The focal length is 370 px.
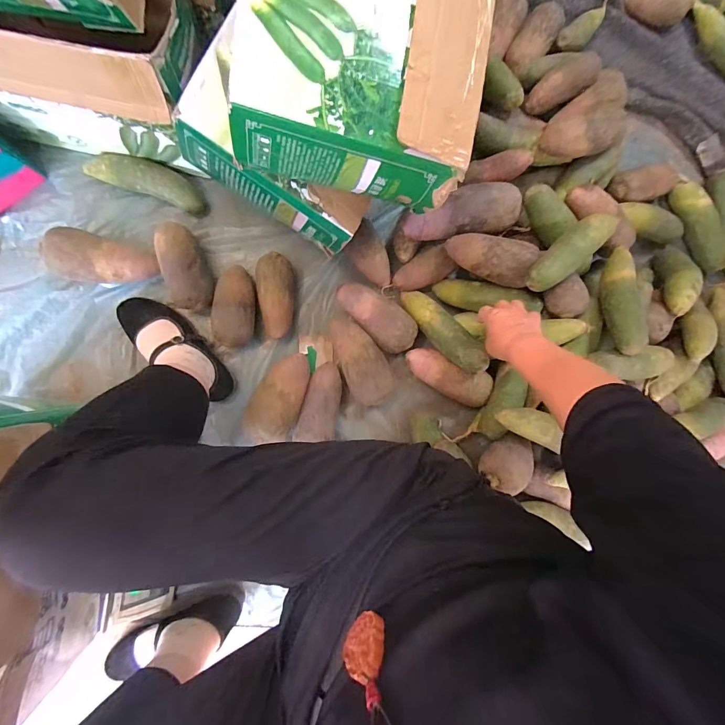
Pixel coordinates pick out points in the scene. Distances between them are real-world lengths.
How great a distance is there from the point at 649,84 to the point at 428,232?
622 mm

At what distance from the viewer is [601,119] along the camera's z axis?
61.3 centimetres

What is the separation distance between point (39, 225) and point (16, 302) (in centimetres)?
14.4

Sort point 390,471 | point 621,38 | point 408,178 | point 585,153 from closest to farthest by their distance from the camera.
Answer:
point 390,471 → point 408,178 → point 585,153 → point 621,38

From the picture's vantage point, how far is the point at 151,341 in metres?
0.618

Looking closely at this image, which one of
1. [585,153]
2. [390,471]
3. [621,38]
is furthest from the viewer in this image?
[621,38]

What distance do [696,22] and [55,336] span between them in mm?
1428

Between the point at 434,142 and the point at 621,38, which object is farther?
the point at 621,38

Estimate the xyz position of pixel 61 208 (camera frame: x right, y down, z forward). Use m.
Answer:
(-0.546, -0.279, 0.674)

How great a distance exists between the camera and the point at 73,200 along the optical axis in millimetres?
676

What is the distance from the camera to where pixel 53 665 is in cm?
46.5

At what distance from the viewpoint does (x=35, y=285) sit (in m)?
0.656

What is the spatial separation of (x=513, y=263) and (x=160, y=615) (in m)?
0.855

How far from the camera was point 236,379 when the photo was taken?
0.704 meters

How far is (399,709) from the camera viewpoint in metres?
0.195

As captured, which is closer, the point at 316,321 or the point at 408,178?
the point at 408,178

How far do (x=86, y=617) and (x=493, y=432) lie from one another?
26.60 inches

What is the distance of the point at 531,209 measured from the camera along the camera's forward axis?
2.091ft

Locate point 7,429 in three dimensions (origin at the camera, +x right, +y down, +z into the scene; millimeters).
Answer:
(-348, 66, 365)

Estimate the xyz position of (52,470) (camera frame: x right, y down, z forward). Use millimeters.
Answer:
(-234, 81, 281)

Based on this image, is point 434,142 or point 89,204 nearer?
point 434,142

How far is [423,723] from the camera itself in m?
0.180

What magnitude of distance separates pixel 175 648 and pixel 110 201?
2.489 feet
